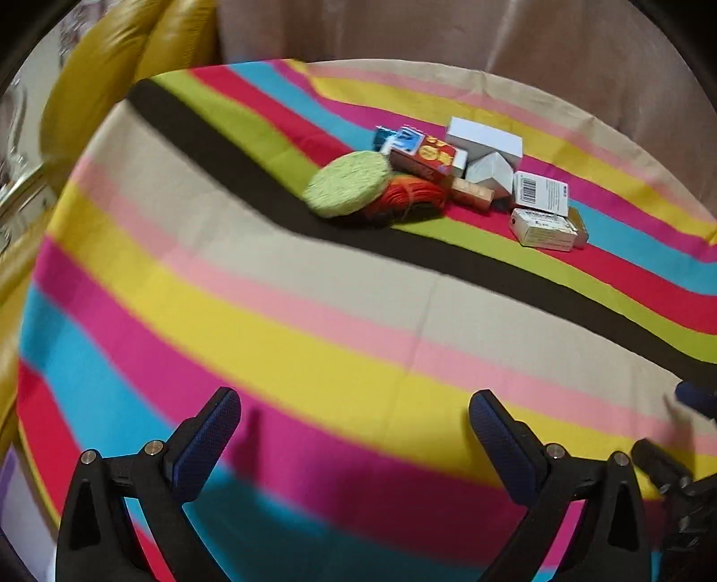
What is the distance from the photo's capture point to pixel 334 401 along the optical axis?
128mm

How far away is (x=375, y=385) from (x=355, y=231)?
0.132 metres

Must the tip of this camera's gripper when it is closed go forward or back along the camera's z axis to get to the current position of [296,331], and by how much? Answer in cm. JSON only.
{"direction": "forward", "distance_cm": 2.3}

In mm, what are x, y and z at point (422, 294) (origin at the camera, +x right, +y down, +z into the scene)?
(43, -10, 173)

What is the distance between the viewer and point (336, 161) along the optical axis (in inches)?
9.09

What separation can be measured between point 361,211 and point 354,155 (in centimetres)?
6.3

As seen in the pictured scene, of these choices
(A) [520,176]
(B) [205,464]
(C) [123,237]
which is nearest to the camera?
(B) [205,464]

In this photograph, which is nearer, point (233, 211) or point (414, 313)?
point (414, 313)

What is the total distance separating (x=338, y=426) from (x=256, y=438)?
0.128 ft

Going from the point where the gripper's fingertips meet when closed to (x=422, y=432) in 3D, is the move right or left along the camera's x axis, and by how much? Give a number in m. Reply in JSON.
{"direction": "right", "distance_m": 0.032}

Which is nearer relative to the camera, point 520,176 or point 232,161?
point 232,161

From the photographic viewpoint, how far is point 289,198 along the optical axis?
22.6 centimetres

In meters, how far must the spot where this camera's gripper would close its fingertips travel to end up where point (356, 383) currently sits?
0.004

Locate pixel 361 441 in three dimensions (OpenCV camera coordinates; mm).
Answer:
(3, 60, 115)

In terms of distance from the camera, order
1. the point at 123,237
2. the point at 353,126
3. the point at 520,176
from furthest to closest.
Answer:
the point at 353,126, the point at 520,176, the point at 123,237

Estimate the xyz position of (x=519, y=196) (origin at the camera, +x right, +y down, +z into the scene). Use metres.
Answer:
(0.168, -0.115, 0.230)

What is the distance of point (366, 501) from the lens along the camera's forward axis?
0.097m

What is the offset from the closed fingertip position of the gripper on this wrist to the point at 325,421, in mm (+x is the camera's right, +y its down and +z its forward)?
(-14, 17, -10)

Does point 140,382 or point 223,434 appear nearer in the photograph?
point 223,434

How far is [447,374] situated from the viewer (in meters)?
0.137

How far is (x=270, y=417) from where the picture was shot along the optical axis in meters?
0.121

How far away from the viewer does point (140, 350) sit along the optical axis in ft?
0.454

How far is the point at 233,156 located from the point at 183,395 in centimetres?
19.6

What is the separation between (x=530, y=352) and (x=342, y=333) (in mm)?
117

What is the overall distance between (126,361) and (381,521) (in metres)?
0.175

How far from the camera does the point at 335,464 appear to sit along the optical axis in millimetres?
108

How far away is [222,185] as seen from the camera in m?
0.197
